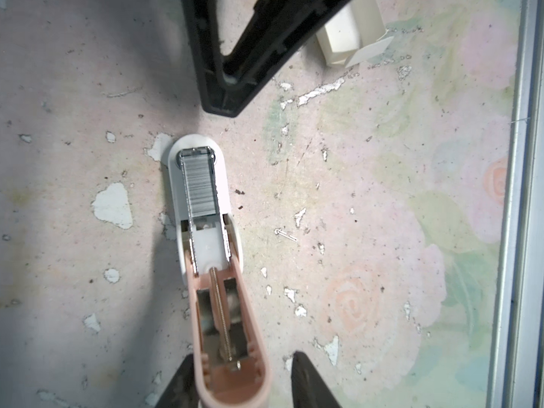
Input: I'd like the distance from the camera to the spot at (173, 309). Answer in cm. No need to be exact. Leave out the unit.
Output: 12
Input: Pick the nearer of the spot at (355, 248) and the spot at (144, 62).
Output: spot at (144, 62)
Input: Let me know the depth of the spot at (39, 381). Answer in cm. No need to be exact. Leave out the unit.
Output: 10
Input: For this image, is the camera closer to the spot at (409, 123) or not, when compared with the spot at (100, 101)? Reply YES or NO.
Output: NO
Input: What is the Euclidean distance between the spot at (100, 101) and the spot at (144, 62) in cm? No need to be exact. Leave out the unit.
Output: 3
Input: How far away from the viewer does the spot at (206, 236) sit in cm? No need to be exact. Leave out the unit.
Output: 12
Input: Estimate how far the spot at (206, 236) lies from the spot at (355, 248) in the physical scene. Answer in cm. No need to be exact. Leave out the unit.
Output: 9
Input: distance the spot at (409, 123) and the spot at (39, 381)
Answer in cm. No need to be exact. Leave out the unit.
Output: 24
